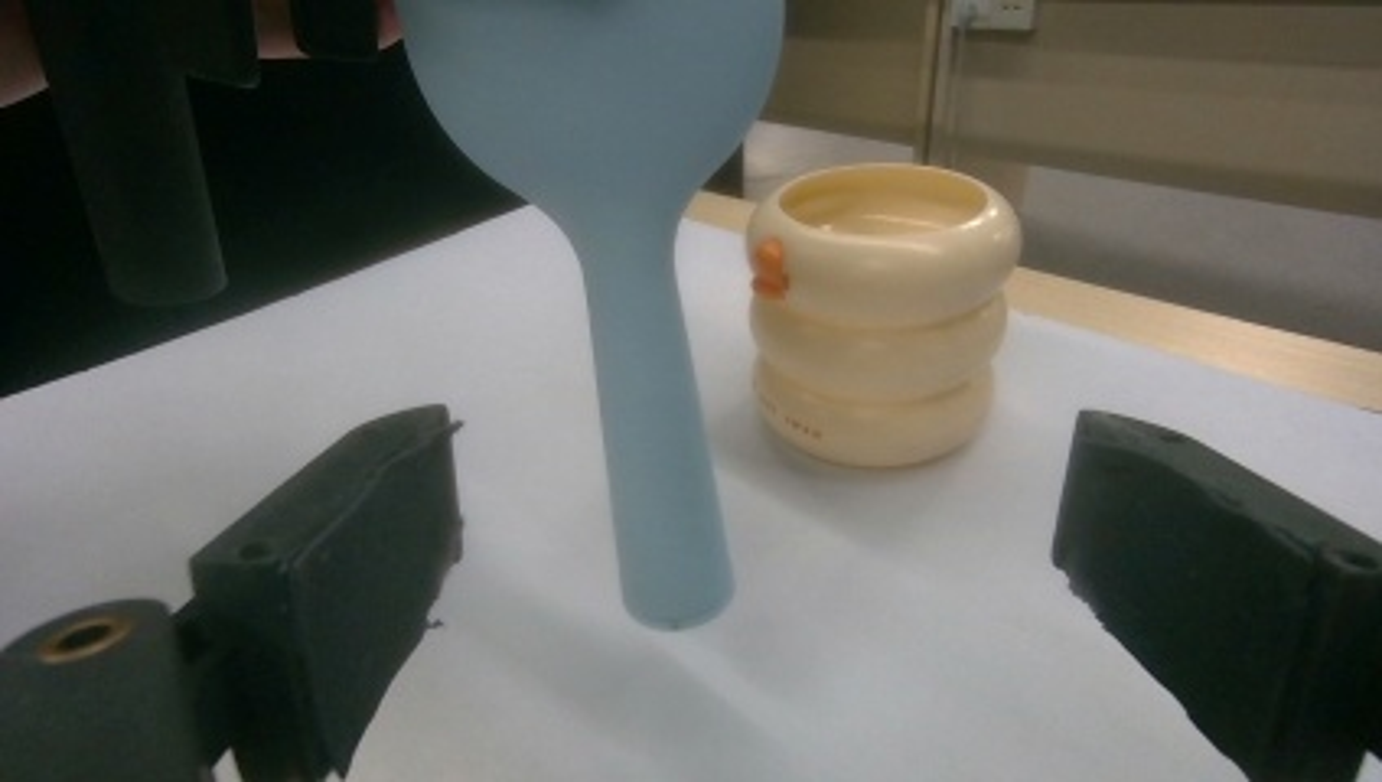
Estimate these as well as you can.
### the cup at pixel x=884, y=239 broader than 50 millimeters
Yes

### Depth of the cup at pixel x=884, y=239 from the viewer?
24 centimeters

